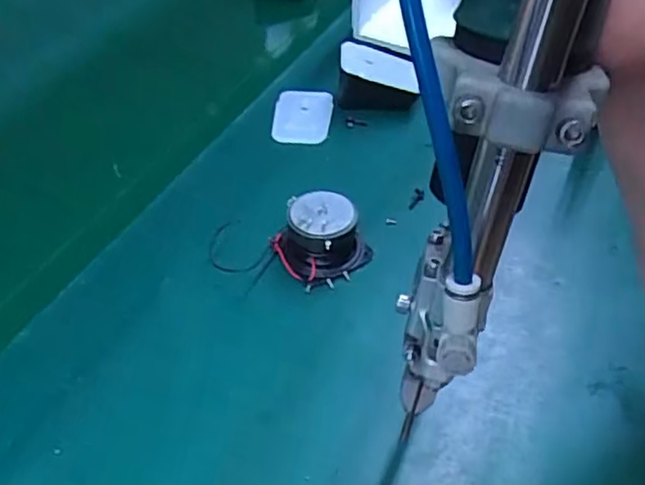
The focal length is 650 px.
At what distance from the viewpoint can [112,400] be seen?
35.0 cm

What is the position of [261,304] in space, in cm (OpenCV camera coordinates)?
(-3.8, 3.8, 40.0)

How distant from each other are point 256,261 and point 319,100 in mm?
174

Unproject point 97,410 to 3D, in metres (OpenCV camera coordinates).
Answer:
(-0.120, 0.090, 0.346)

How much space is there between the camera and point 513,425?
342mm

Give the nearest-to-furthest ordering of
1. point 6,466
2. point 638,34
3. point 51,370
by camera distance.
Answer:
point 638,34
point 6,466
point 51,370

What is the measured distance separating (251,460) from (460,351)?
209 mm

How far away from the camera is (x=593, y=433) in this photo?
1.119ft

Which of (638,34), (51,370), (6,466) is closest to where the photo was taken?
(638,34)

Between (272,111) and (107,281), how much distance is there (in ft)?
0.679

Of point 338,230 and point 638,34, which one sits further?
point 338,230

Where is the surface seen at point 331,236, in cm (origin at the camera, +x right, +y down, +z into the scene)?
(0.5, -0.4, 39.3)

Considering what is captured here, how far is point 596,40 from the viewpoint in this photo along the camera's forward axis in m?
0.164

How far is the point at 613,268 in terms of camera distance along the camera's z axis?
1.369ft

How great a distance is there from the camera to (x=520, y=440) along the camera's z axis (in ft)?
1.111

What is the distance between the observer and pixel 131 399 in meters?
0.352

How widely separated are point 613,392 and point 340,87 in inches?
11.90

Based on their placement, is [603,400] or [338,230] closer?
[603,400]

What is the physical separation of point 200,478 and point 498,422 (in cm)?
15.7

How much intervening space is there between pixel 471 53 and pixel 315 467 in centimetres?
23.5

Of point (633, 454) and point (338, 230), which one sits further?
point (338, 230)

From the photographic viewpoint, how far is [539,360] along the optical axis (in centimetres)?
36.8

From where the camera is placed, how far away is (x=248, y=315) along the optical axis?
39.6cm
